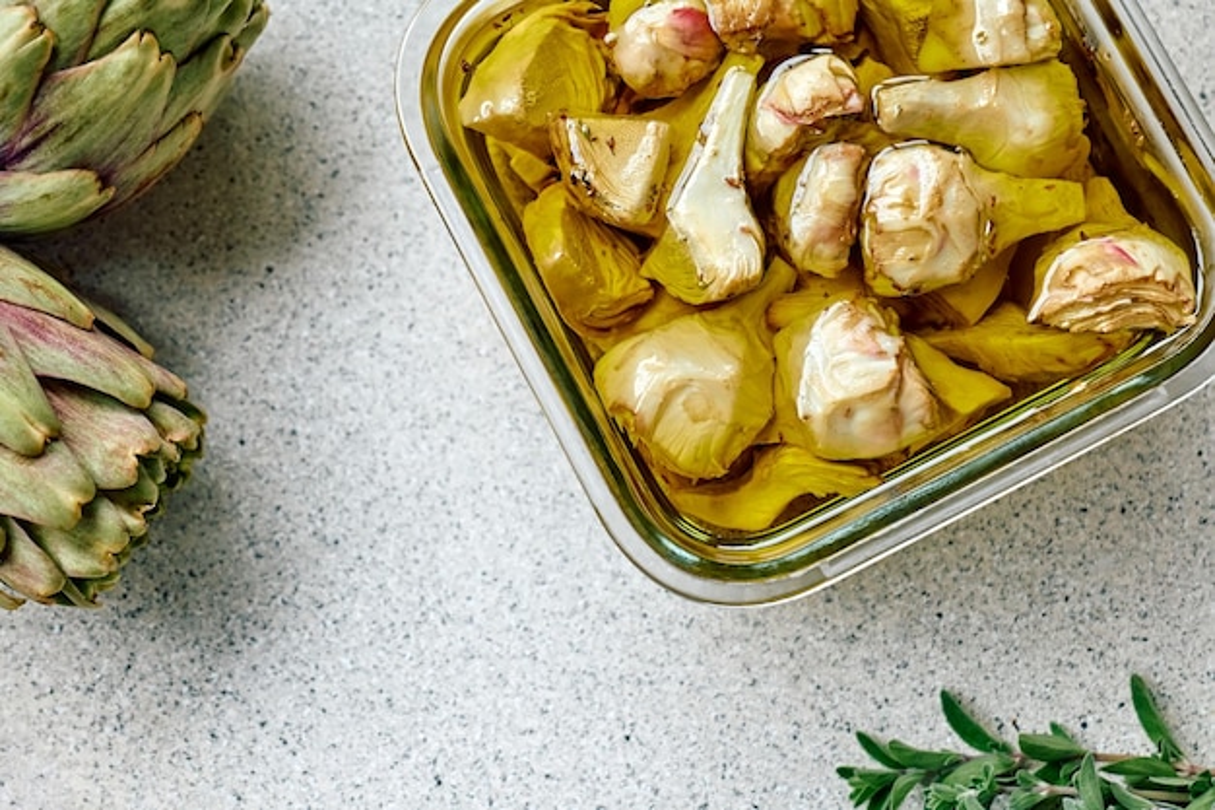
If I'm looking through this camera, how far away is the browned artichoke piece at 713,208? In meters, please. About 0.512 m
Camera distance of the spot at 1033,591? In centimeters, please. About 61.2 cm
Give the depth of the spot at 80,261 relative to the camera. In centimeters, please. About 61.4 cm
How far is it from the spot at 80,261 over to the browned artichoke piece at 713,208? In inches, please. About 7.5 in
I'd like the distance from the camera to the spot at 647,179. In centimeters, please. About 51.4 cm
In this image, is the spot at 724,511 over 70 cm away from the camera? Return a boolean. False
